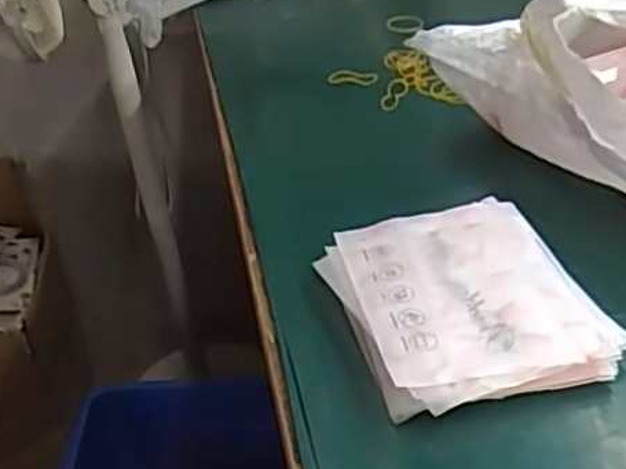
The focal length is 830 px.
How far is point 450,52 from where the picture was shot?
0.779m

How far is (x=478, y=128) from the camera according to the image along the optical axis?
855mm

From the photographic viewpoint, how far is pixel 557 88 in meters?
0.726

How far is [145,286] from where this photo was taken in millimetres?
1579

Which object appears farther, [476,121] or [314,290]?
[476,121]

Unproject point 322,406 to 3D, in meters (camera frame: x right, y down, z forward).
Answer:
(0.006, 0.119, 0.579)

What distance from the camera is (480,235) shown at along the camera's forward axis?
0.674 metres

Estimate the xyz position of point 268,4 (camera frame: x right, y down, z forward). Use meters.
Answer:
(-0.066, -0.342, 1.232)

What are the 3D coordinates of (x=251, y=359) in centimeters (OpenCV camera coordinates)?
(-12.8, 25.6, 170.7)

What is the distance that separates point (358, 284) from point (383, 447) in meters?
0.133

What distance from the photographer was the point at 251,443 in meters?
1.302

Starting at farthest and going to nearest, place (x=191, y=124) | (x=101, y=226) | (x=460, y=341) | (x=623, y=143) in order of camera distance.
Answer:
1. (x=101, y=226)
2. (x=191, y=124)
3. (x=623, y=143)
4. (x=460, y=341)

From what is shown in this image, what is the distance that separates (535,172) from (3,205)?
1016 millimetres

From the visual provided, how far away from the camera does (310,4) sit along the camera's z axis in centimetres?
125.3

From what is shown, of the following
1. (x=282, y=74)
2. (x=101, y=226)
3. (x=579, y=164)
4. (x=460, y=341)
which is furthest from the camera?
(x=101, y=226)

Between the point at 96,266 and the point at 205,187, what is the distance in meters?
0.290

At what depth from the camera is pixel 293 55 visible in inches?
48.36

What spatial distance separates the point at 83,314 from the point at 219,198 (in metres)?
0.418

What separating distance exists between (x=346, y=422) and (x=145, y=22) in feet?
2.498

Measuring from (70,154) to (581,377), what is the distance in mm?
1003

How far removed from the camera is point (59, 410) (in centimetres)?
107.0

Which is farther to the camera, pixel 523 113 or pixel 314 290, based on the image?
pixel 523 113

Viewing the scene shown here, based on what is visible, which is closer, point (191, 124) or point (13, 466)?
point (13, 466)
